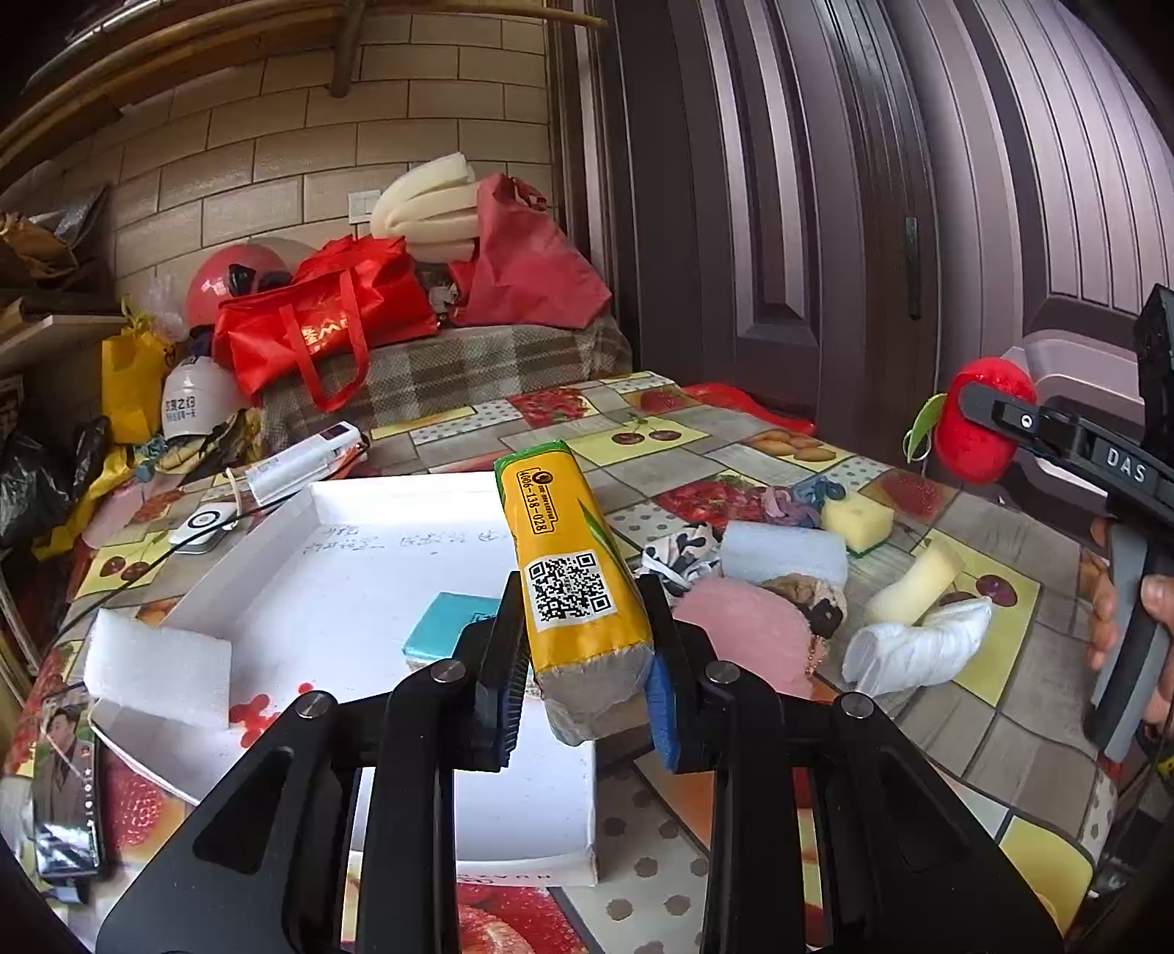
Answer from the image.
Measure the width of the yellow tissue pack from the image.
2.4 cm

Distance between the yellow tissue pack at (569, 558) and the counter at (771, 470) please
38.2 cm

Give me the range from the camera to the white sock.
15.6 cm

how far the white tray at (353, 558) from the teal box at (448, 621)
15.2 cm

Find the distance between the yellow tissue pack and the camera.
9.9 cm

